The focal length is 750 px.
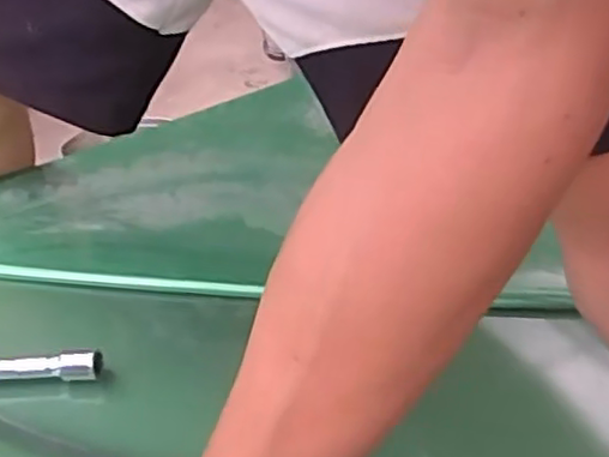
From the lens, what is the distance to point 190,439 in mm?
564

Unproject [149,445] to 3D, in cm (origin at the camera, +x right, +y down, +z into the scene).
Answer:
(-10.8, 15.5, 56.2)

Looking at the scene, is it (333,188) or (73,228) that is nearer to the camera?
(333,188)

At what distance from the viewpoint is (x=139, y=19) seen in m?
0.54

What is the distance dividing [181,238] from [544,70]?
52.1cm

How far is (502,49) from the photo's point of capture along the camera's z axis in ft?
0.76

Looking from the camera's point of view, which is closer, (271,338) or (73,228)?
(271,338)

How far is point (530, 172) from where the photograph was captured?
23.6cm

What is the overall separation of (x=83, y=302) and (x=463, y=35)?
0.48 m

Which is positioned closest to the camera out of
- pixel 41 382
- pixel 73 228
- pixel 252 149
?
pixel 41 382

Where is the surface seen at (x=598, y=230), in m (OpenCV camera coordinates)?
(0.140, 0.001, 0.342)

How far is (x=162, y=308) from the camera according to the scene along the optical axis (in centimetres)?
62.5

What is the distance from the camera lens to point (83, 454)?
55.3 centimetres

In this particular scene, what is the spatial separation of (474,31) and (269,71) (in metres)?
1.72

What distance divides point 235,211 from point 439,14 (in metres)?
0.50

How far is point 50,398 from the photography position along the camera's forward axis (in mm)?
556

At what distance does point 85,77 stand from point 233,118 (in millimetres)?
313

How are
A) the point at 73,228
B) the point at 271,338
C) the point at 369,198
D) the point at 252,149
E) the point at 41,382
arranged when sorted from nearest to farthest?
the point at 369,198 < the point at 271,338 < the point at 41,382 < the point at 73,228 < the point at 252,149

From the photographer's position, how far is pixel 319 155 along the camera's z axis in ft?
2.61

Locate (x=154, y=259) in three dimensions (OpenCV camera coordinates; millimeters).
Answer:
(-128, 27, 689)

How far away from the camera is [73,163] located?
815 millimetres

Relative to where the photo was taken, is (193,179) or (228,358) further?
(193,179)

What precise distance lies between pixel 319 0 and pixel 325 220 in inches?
7.30
